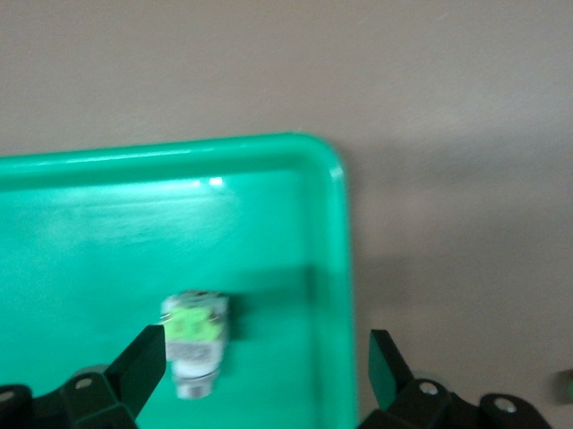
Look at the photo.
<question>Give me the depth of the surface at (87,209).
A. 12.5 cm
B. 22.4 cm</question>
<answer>B. 22.4 cm</answer>
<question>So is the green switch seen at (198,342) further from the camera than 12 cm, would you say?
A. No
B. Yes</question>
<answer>B. Yes</answer>
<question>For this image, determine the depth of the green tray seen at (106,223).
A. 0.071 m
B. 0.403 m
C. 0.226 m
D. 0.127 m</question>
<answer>C. 0.226 m</answer>
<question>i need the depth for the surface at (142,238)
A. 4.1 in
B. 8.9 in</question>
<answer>B. 8.9 in</answer>
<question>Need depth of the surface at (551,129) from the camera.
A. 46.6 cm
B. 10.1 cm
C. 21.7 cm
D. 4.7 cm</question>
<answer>C. 21.7 cm</answer>
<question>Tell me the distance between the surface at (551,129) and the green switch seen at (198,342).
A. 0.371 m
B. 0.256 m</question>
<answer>B. 0.256 m</answer>
